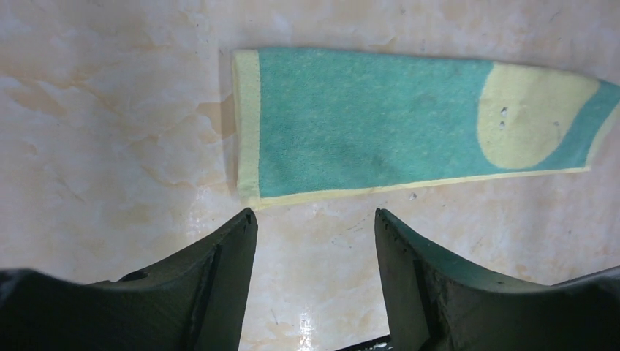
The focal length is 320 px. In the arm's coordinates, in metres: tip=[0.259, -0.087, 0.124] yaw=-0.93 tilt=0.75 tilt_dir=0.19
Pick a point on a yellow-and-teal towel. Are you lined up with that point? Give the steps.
Yellow-and-teal towel: at (360, 122)
Going straight down, the gripper lands at: (262, 173)
Error right in the picture ≈ 0.089 m
Error up in the picture ≈ 0.038 m
Picture right, in the arm's axes = (cos(yaw), sin(yaw)) = (cos(-0.93), sin(-0.93)) = (0.598, -0.802)
Picture up, in the arm's axes = (-sin(yaw), cos(yaw)) = (0.802, 0.598)
Move = error right * picture right + error up * picture up = 0.089 * (0.598, -0.802) + 0.038 * (0.802, 0.598) = (0.084, -0.049) m
Goal = tip + move = (0.259, -0.087) + (0.084, -0.049) = (0.343, -0.136) m
Length of the move = sqrt(0.084^2 + (-0.049)^2) = 0.097 m
Lined up (within 0.02 m)? 0.097 >= 0.02, so no
